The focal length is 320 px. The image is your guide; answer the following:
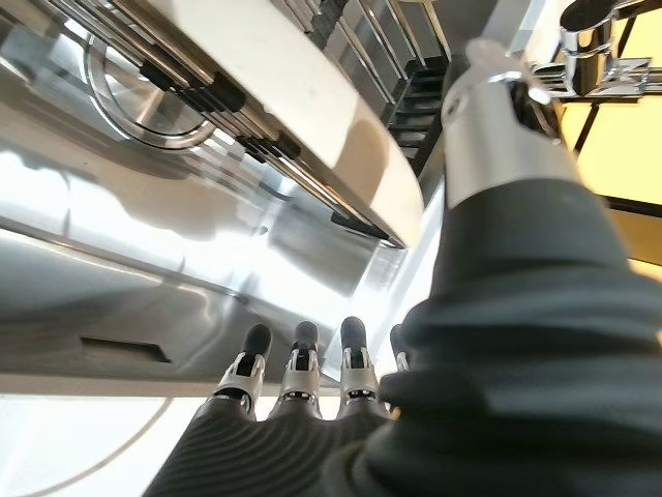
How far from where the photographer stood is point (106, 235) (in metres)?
0.34

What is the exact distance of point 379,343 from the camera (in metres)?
0.34

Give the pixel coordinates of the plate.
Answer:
[301, 93]

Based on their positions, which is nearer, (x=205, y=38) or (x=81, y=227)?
(x=205, y=38)

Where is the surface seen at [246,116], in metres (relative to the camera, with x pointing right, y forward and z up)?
(-0.045, 0.187, 0.080)

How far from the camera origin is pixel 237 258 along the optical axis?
0.43m

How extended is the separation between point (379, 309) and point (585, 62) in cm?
30.4

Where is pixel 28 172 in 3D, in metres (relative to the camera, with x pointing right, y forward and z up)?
(-0.268, 0.289, 0.073)

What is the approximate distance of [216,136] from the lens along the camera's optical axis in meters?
0.38

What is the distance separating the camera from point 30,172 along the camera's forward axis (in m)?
0.29

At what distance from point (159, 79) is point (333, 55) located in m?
0.17

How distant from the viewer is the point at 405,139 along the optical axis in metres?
0.34

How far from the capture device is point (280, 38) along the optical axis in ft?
0.30

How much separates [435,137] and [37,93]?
368 mm

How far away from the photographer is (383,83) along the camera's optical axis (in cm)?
35.0

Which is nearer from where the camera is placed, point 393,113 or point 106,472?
point 106,472

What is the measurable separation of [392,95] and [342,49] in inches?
3.20
